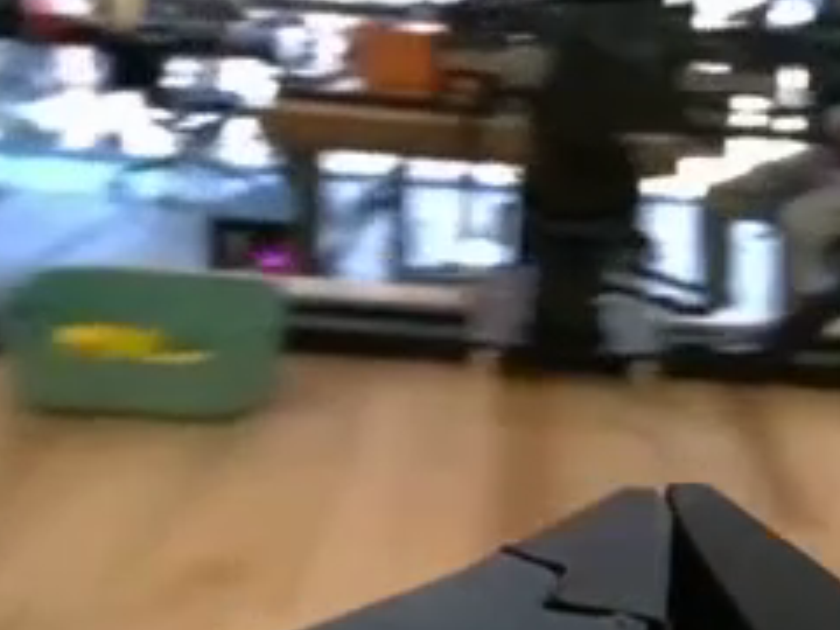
The width across the green bin at (134,344) works out to 14.9 cm.
From the lens, the green bin at (134,344) is about 67.0 cm away.
